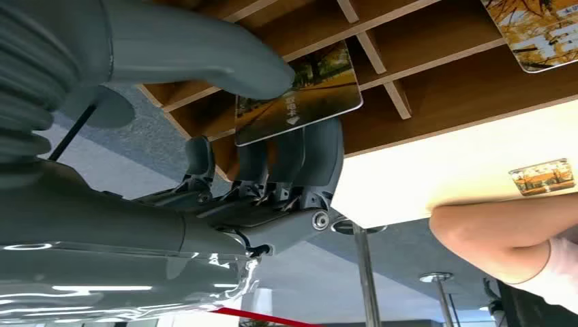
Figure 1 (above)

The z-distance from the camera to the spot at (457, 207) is 394 mm.
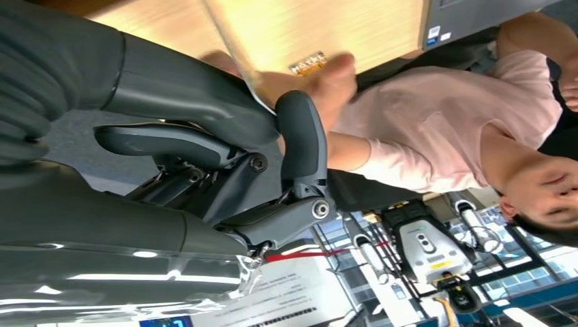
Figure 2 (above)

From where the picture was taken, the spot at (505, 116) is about 665 mm away.
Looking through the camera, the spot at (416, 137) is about 679 mm away.
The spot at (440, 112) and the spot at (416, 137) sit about 94 mm from each other.
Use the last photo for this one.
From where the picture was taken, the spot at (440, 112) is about 699 mm away.
